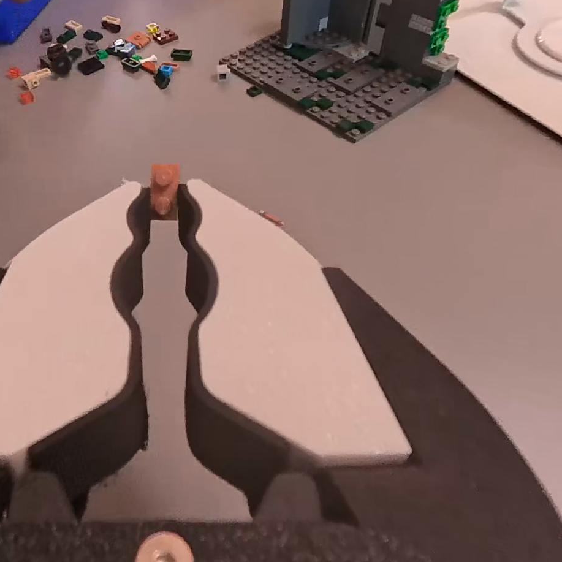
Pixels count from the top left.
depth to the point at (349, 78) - 339 millimeters
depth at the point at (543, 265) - 269 millimeters
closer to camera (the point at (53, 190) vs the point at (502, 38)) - the point at (53, 190)
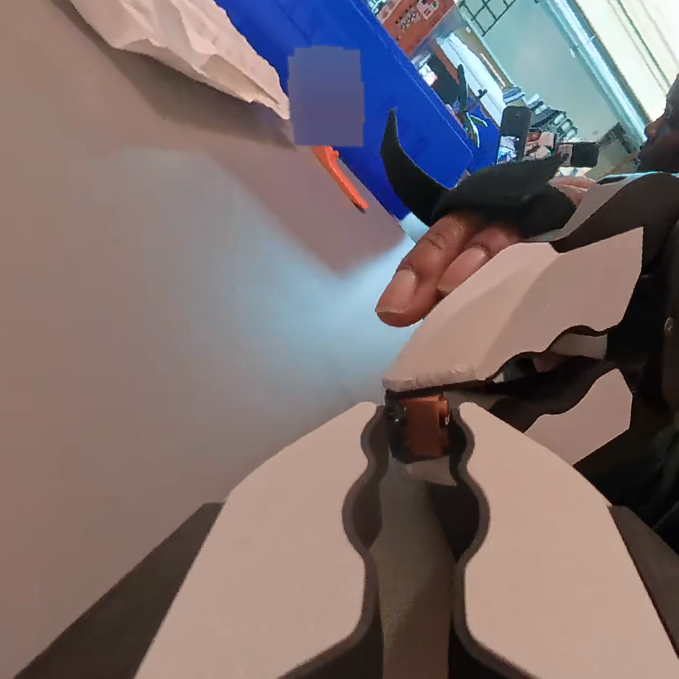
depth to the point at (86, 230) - 265 millimeters
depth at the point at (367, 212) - 572 millimeters
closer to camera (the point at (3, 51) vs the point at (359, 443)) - the point at (359, 443)
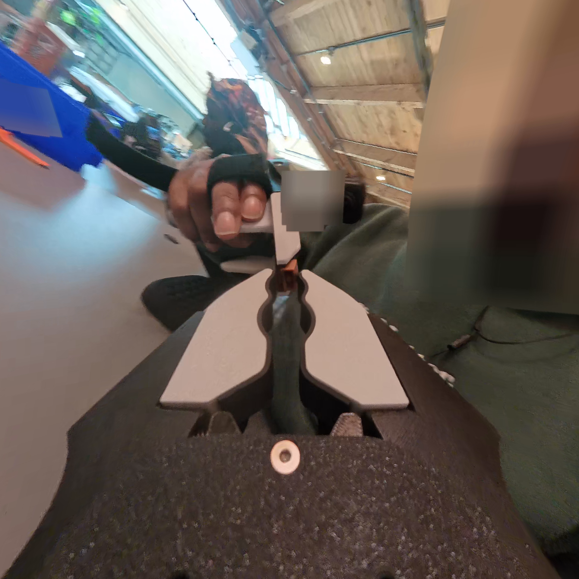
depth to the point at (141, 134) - 976 millimeters
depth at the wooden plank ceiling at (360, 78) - 3584 millimeters
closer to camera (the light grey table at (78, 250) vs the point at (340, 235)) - the light grey table at (78, 250)
